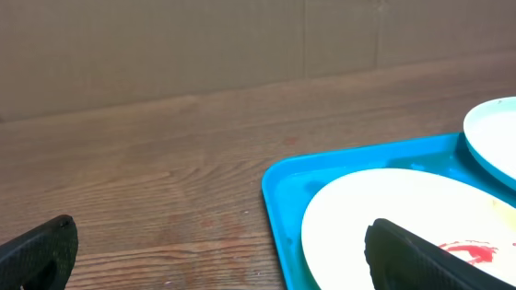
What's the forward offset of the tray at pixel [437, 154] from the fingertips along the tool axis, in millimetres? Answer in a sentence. In the gripper's forward direction, the gap from the tips to the tray at pixel [437, 154] measures 234 mm.
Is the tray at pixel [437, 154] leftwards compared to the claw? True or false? False
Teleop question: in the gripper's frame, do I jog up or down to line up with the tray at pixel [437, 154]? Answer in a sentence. To aim directly at the tray at pixel [437, 154], the end effector must shift, in its own frame, down.
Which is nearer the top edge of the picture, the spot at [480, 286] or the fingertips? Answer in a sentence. The fingertips are nearer the top of the picture than the spot at [480, 286].
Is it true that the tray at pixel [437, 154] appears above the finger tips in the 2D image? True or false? True.
